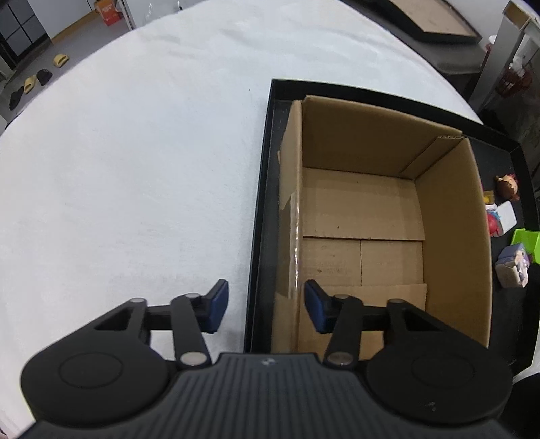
Input: Who is nearer to the camera, point <179, 24> or point <463, 207>?
Output: Point <463, 207>.
Input: In terms of depth, which comes first from the camera: point <204, 409> or point <236, 77>?
Output: Point <204, 409>.
Input: Quick sanity check: point <431, 96> more than 25 in out from the camera?
Output: No.
Input: Which of point <147, 119> and point <324, 227> is at the front, depth-wise?
Output: Point <324, 227>.
